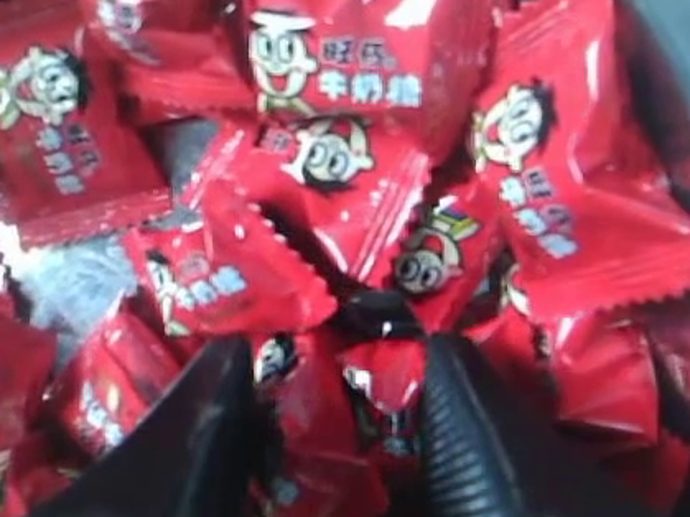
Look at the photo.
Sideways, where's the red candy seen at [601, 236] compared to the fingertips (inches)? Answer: 1.3 inches right
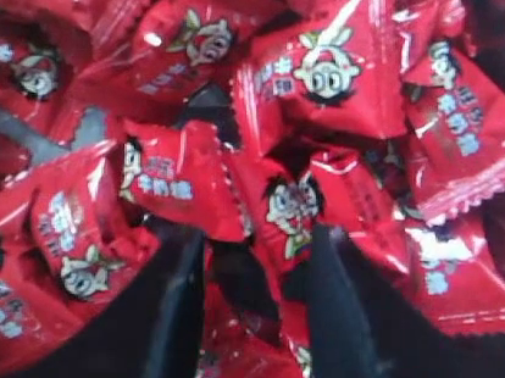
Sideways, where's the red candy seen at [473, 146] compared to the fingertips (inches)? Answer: 1.8 inches right
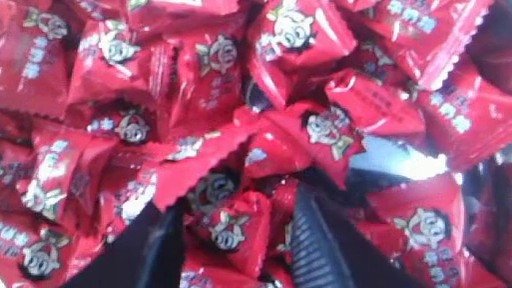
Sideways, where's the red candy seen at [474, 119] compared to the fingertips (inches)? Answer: 2.7 inches right
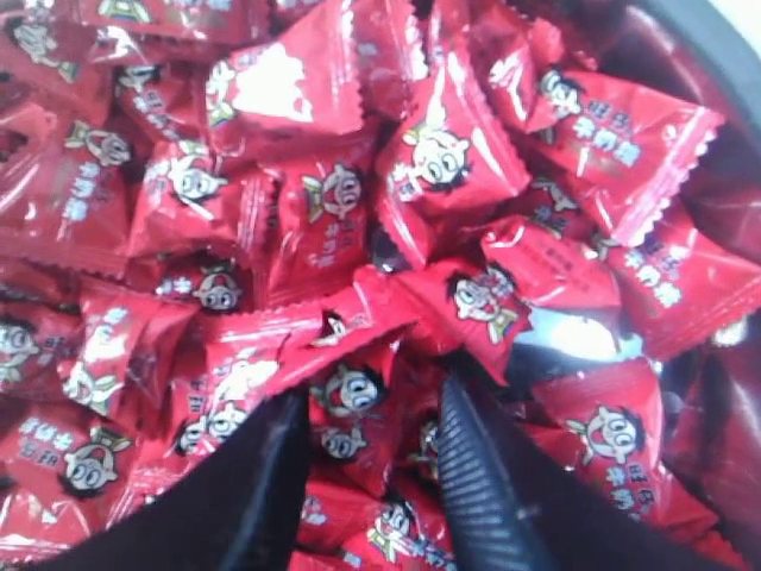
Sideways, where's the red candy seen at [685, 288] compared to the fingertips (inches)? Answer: 2.6 inches right
